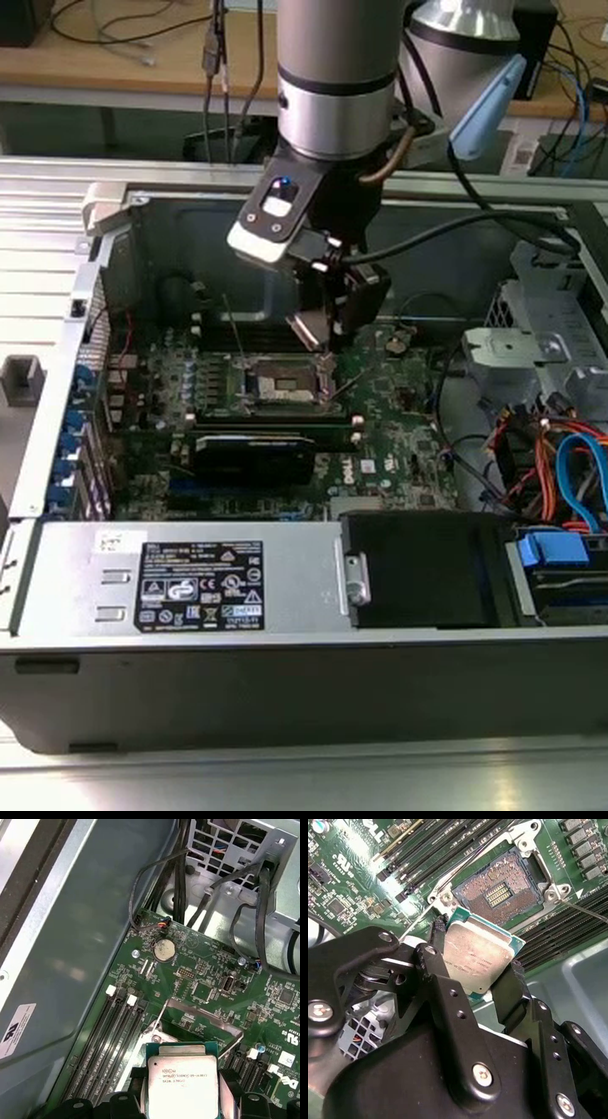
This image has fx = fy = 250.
Looking at the spot at pixel [27, 989] and the cpu cover at [204, 1011], the camera sits closer to the spot at pixel [27, 989].
In camera coordinates, the spot at pixel [100, 942] has a depth of 7.5 inches.
In this image, the depth of the spot at pixel [100, 937] is roughly 7.3 inches.
From where the picture was taken, the coin battery at [164, 949] is about 9.1 inches away.
Measured in 3D, the distance from the cpu cover at [204, 1011] to the coin battery at [164, 949] is 2.7 inches.
The spot at pixel [213, 851] is at a depth of 8.4 inches.
